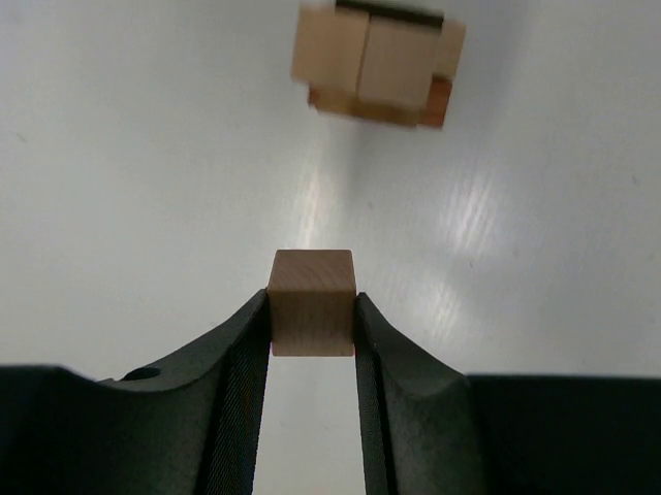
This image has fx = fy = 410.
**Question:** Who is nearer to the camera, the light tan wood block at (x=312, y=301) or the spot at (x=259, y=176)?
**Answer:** the light tan wood block at (x=312, y=301)

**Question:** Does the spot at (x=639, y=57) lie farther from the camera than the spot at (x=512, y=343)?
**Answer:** no

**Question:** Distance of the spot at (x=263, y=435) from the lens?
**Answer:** 374 millimetres

